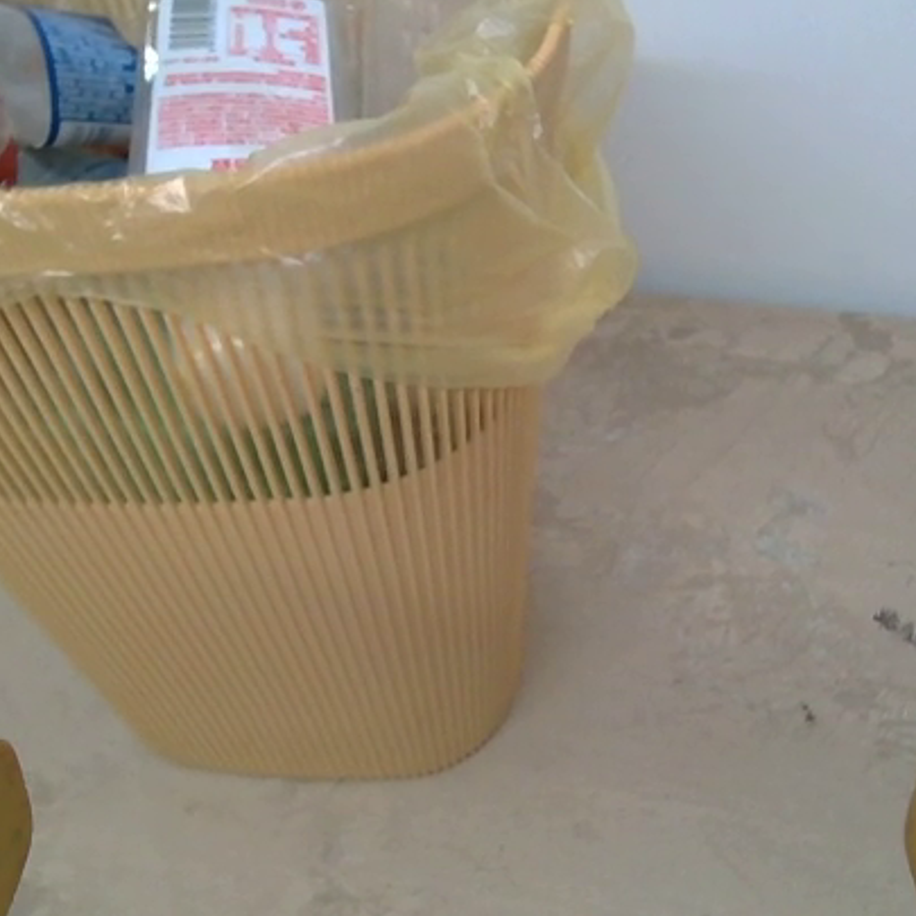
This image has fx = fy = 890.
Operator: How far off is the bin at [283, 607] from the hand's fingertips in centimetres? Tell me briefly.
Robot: The bin at [283, 607] is 21.7 cm away.
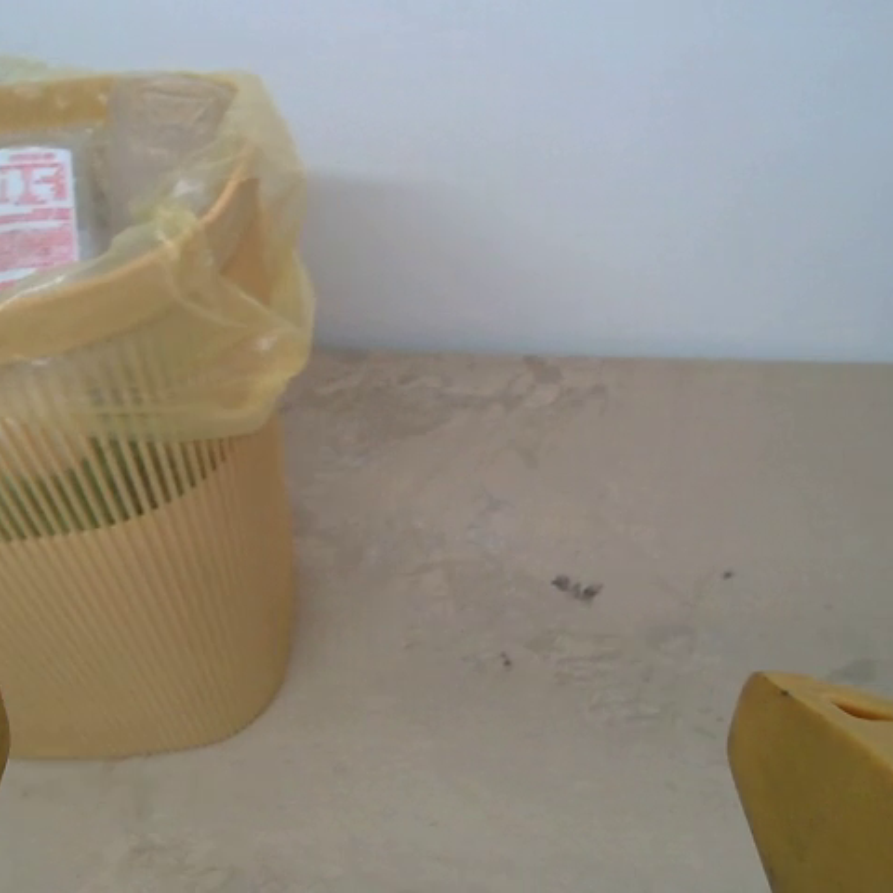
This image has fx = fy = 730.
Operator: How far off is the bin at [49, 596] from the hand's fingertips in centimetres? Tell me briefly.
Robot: The bin at [49, 596] is 25.1 cm away.
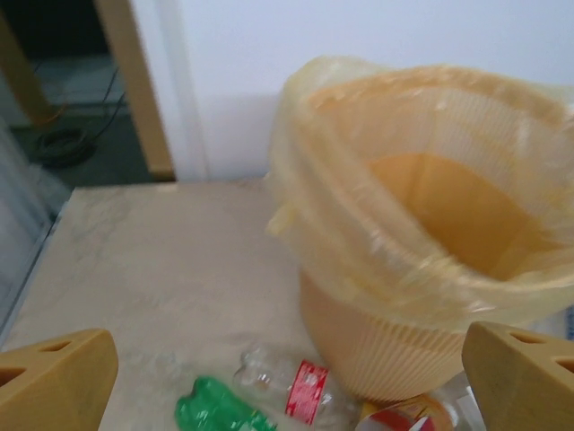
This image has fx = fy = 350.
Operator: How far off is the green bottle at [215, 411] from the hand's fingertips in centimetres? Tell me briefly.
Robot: The green bottle at [215, 411] is 33.5 cm away.
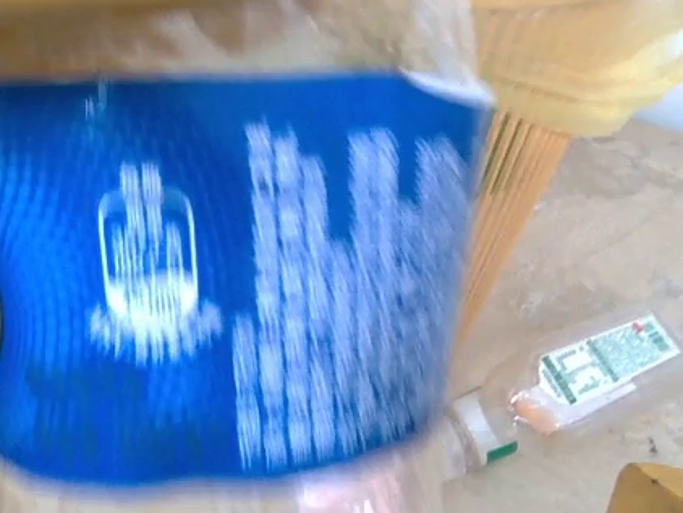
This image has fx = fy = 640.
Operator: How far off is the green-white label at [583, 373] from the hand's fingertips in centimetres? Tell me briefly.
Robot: The green-white label at [583, 373] is 30.5 cm away.
